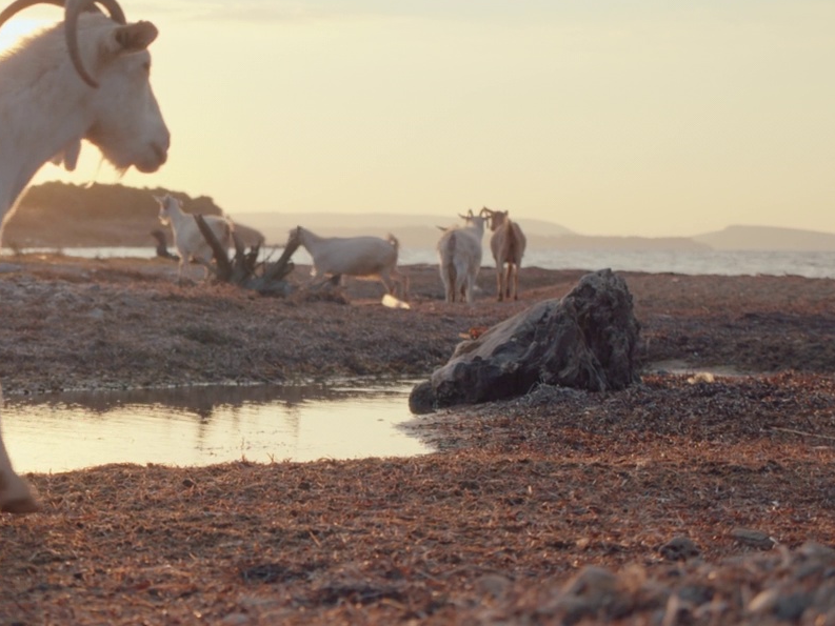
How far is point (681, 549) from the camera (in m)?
5.117
